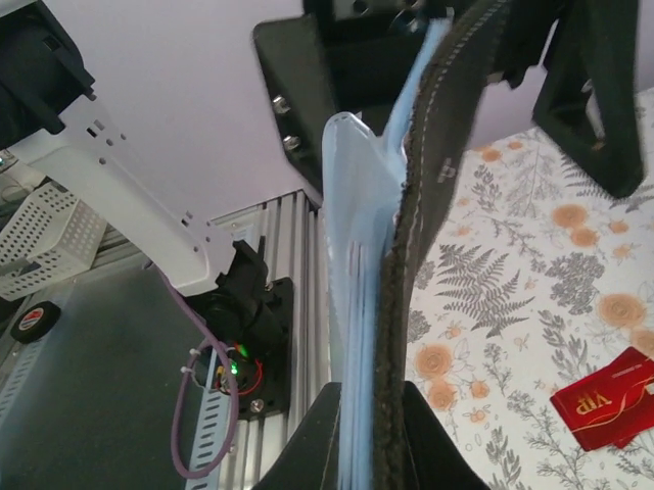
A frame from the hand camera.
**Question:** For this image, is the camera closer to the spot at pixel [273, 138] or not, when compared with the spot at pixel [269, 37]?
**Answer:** No.

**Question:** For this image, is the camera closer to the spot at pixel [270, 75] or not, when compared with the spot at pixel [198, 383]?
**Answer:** Yes.

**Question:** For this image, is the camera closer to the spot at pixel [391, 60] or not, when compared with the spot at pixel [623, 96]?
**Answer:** No.

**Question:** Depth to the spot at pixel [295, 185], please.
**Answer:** Roughly 785 millimeters.

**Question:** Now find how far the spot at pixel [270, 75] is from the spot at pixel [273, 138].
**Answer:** Roughly 578 millimeters.

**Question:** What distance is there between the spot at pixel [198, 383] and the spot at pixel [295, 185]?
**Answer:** Roughly 371 millimeters.

